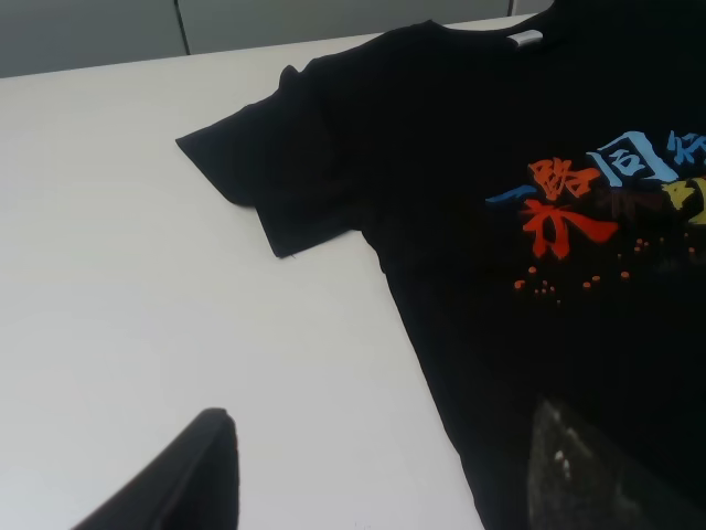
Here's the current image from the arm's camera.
<question>Pick the nearer of the point at (543, 360) and the point at (79, 61).</question>
<answer>The point at (543, 360)</answer>
<question>I need to know: is the point at (94, 281) nearer the camera than the point at (71, 428) is?</question>
<answer>Nope</answer>
<question>Where along the depth axis is the table at (134, 277), counting from the camera? I need it in m. No need to be exact.</question>
<answer>0.47 m</answer>
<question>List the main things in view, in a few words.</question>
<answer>T-shirt, white table, grey panels, gripper fingers</answer>
<question>Say whether the point at (610, 317) sits closer to the lens than the point at (624, 18) does.</question>
<answer>Yep</answer>
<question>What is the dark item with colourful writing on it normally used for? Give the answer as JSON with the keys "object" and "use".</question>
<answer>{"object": "black T-shirt", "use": "worn on the upper body as clothing"}</answer>
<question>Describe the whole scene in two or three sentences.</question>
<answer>A black short-sleeved T-shirt lies spread out on a white tabletop, running off the right side of the view. Its print has Chinese characters in orange, blue and yellow, with small orange specks below. Grey panels are visible behind the table, and two dark gripper fingers show at the bottom.</answer>
